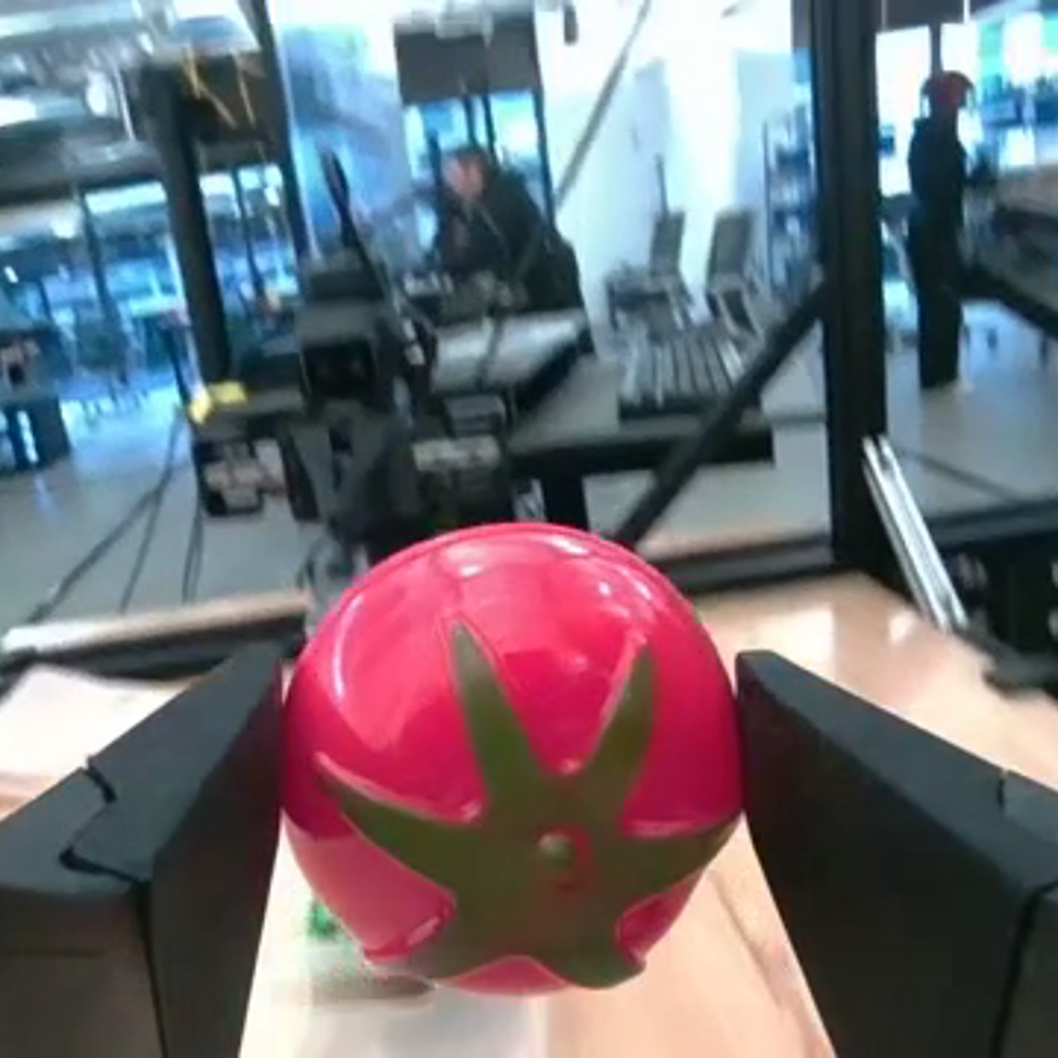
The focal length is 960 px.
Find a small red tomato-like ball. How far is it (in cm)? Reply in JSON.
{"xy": [509, 700], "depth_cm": 9.4}
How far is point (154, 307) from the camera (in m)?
5.235
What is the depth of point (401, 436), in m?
0.533
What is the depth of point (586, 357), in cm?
156.2
